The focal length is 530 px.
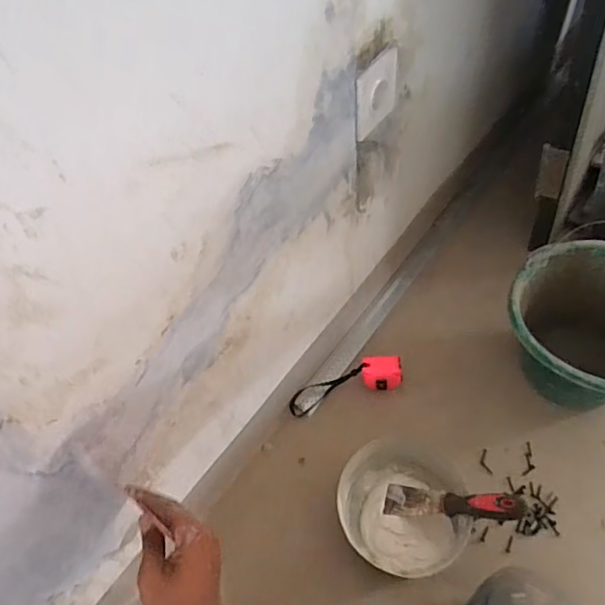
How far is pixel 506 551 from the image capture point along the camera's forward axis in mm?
772

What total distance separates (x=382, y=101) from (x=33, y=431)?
21.73 inches

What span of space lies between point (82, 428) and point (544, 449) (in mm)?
701

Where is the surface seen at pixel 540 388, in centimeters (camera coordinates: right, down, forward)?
(40.8, 14.7, 91.3)

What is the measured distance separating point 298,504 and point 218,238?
491 mm

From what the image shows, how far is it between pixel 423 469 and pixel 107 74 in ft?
2.379

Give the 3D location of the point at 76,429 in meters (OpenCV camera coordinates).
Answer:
(-0.211, 0.119, 0.498)

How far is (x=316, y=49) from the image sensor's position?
54.1cm

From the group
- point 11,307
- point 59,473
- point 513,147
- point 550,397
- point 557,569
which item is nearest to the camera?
point 11,307

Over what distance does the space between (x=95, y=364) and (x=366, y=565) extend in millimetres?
511

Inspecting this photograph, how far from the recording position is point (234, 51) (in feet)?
1.455

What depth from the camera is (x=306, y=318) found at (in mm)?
817

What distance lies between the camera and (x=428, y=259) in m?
1.130

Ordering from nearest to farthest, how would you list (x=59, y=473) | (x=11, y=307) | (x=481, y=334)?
(x=11, y=307) < (x=59, y=473) < (x=481, y=334)

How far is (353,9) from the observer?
0.564 meters

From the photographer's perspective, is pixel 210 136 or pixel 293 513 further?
pixel 293 513

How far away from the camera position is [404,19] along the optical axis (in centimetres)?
66.8

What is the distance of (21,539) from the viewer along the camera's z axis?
1.649 feet

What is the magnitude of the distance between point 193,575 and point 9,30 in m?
0.427

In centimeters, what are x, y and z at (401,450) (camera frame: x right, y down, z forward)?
(16.3, 24.4, 87.9)

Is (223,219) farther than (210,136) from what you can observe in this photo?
Yes

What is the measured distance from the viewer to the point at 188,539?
0.476m

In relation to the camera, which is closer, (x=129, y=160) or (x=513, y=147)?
(x=129, y=160)
